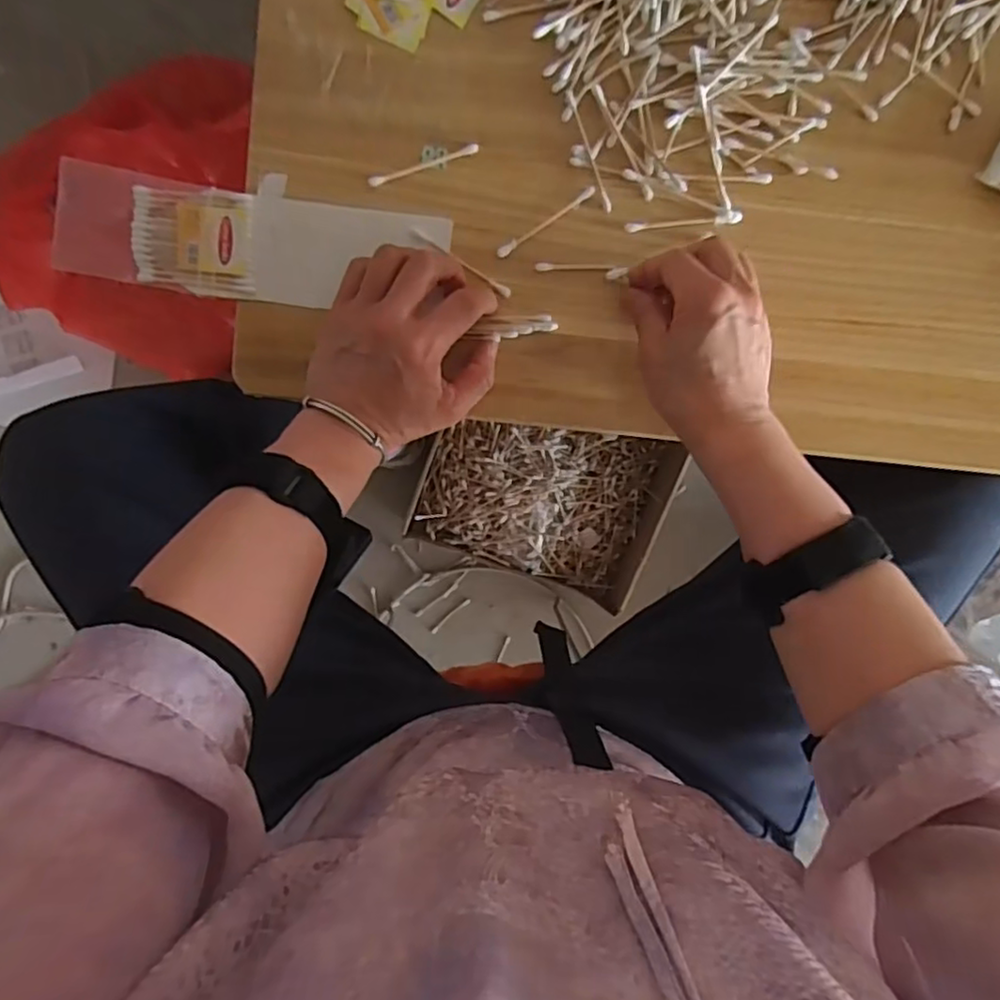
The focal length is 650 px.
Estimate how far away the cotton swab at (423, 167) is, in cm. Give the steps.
Edge pixels: (368, 184), (479, 147)
True size ≈ 7.4 cm
Apparent size = √((479 - 368)² + (184 - 147)²) = 117 px
Depth = focal length × true size / apparent size = 650 × 7.4 / 117 = 41.1 cm
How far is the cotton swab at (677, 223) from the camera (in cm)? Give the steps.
Edge pixels: (624, 229), (743, 216)
True size ≈ 7.6 cm
Apparent size = √((743 - 624)² + (229 - 216)²) = 120 px
Depth = focal length × true size / apparent size = 650 × 7.6 / 120 = 41.2 cm
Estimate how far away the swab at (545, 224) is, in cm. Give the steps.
Edge pixels: (497, 256), (595, 189)
True size ≈ 7.7 cm
Apparent size = √((595 - 497)² + (256 - 189)²) = 119 px
Depth = focal length × true size / apparent size = 650 × 7.7 / 119 = 42.1 cm
